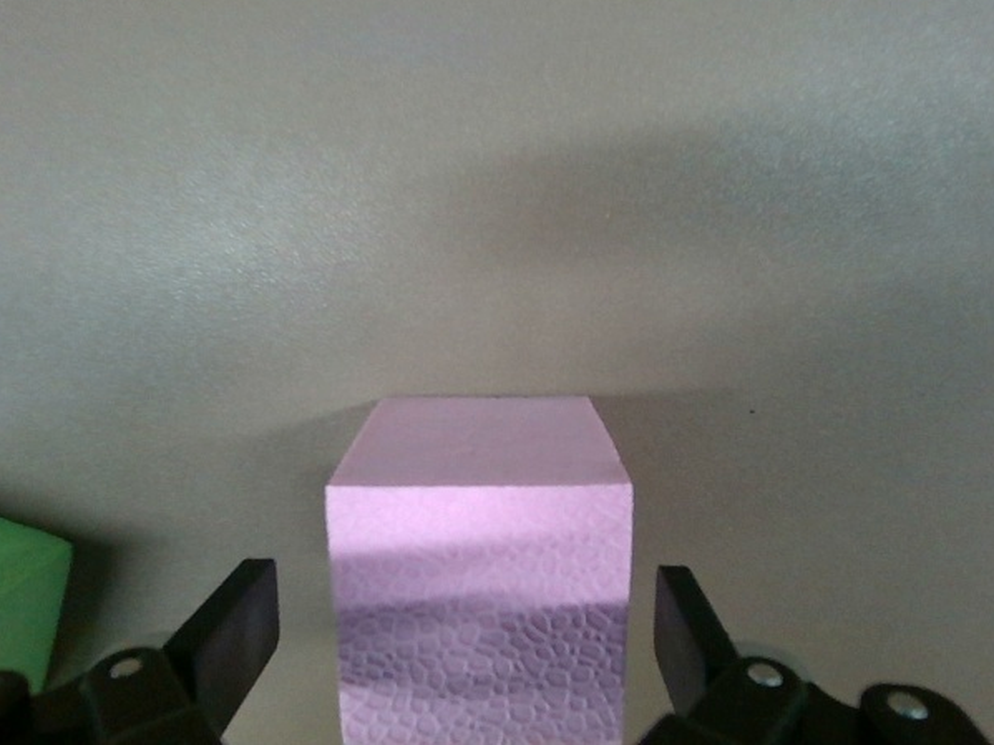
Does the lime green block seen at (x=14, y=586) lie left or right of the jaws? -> Left
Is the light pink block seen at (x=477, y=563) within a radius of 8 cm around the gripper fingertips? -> Yes
